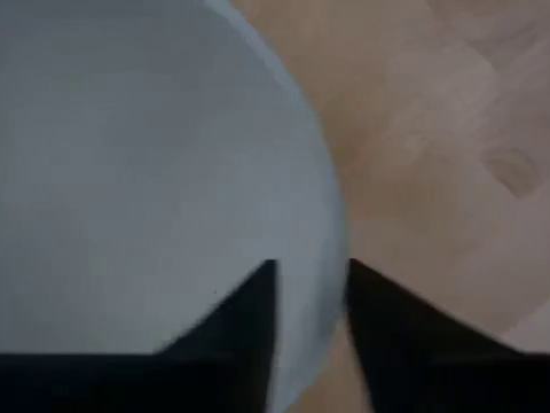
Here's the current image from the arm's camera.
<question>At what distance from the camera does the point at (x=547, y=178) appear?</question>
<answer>Somewhere near 14 centimetres.</answer>
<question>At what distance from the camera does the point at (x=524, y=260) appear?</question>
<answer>Somewhere near 15 centimetres.</answer>
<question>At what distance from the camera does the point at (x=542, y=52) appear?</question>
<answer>Somewhere near 13 centimetres.</answer>
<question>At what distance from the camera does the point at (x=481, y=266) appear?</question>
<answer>Somewhere near 16 centimetres.</answer>
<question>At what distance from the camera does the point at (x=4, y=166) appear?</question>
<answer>Somewhere near 16 centimetres.</answer>
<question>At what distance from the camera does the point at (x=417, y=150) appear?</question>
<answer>Somewhere near 15 centimetres.</answer>
